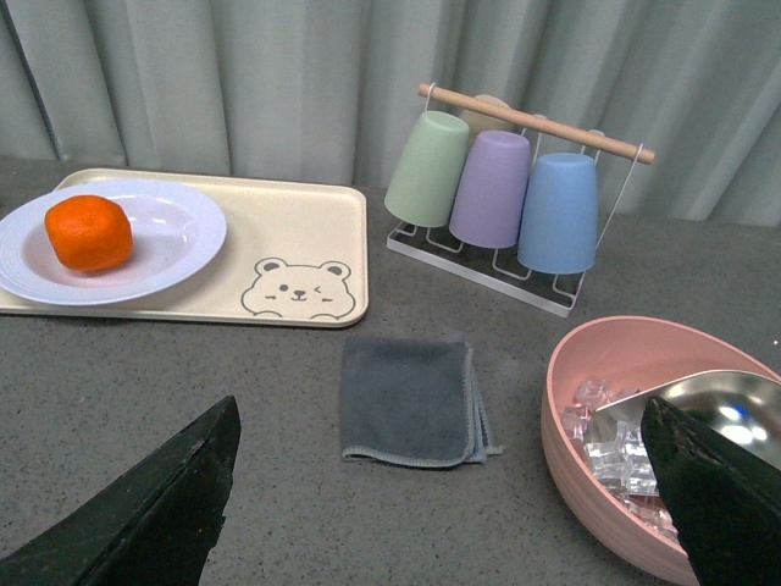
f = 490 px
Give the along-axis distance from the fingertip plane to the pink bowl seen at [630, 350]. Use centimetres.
Roughly 25.1 centimetres
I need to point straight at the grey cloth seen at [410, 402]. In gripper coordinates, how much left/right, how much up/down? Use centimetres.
0.8 centimetres right; 21.1 centimetres down
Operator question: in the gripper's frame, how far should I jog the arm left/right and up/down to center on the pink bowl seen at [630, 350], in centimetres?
19.0 centimetres right; 16.9 centimetres down
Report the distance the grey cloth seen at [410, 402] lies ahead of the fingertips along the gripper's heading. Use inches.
Roughly 9.3 inches
